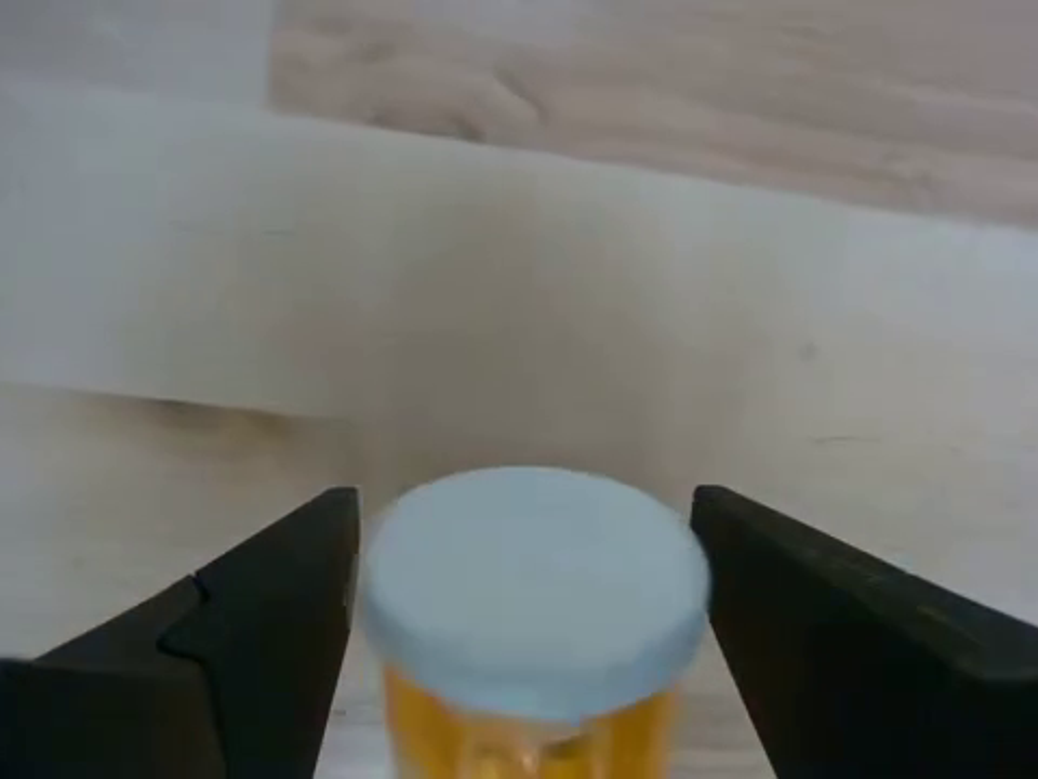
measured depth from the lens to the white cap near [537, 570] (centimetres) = 9.2
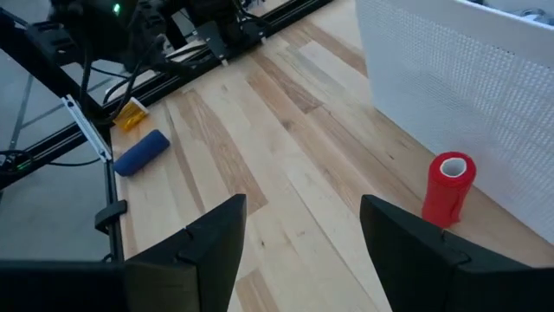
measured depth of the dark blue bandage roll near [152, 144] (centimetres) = 53.0
